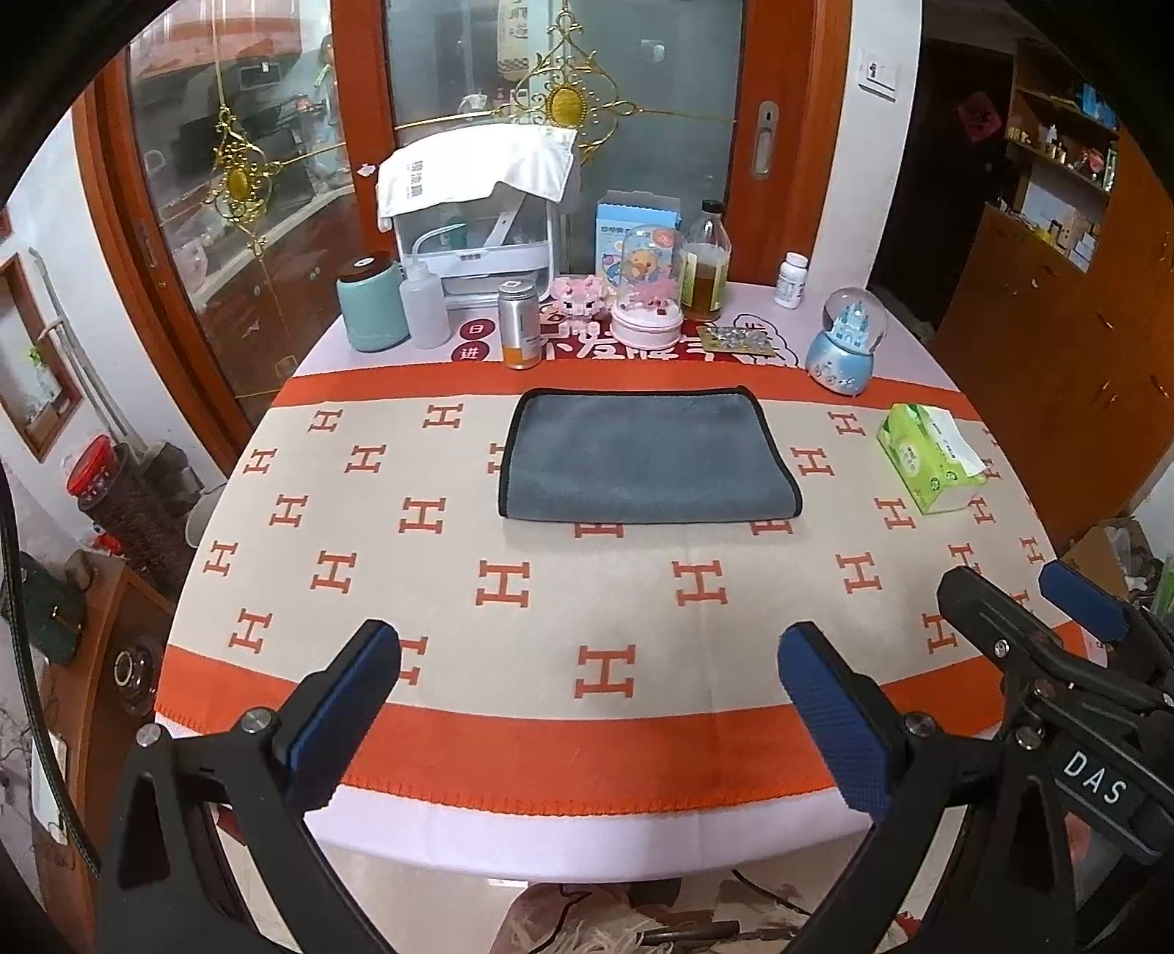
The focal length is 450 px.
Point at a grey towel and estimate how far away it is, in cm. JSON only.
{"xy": [643, 457], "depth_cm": 46.7}
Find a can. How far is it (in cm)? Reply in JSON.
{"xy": [519, 325], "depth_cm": 53.4}
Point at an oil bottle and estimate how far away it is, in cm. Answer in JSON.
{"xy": [706, 263], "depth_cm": 59.2}
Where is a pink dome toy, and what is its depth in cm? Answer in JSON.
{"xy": [648, 290], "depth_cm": 58.2}
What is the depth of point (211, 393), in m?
0.966
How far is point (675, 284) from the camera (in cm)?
58.7
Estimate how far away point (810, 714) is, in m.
0.090
